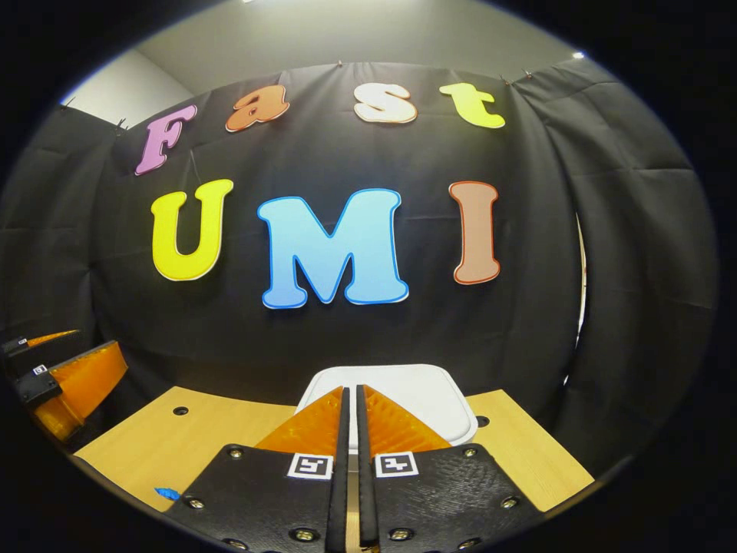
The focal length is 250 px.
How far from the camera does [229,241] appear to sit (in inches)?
21.12

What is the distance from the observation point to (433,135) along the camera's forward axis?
554 mm

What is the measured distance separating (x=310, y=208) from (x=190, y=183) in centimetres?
39.0

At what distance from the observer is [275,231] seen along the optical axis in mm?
532

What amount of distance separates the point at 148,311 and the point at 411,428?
2.686ft

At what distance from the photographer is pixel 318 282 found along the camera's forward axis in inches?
21.40

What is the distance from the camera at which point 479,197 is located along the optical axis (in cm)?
56.8

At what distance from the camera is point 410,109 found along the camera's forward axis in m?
0.553

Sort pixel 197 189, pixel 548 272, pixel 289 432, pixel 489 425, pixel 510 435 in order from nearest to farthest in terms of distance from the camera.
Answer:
1. pixel 289 432
2. pixel 510 435
3. pixel 489 425
4. pixel 197 189
5. pixel 548 272

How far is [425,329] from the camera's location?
23.25 inches

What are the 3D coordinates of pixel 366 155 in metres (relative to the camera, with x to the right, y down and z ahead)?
(0.000, -0.340, 0.543)

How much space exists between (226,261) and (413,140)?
600 mm

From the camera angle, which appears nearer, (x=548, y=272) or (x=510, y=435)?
(x=510, y=435)

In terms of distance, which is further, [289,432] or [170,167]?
[170,167]

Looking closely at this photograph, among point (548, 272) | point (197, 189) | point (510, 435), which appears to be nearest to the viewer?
point (510, 435)

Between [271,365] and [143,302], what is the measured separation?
1.576 ft

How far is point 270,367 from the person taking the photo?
1.855 feet

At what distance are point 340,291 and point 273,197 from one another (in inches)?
12.07

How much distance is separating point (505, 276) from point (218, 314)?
77.7cm

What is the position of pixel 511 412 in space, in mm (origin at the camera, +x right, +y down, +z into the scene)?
(407, 415, 496)

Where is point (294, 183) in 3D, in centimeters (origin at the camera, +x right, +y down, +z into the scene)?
(-17.5, -25.6, 53.7)

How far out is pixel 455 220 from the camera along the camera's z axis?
0.567 m
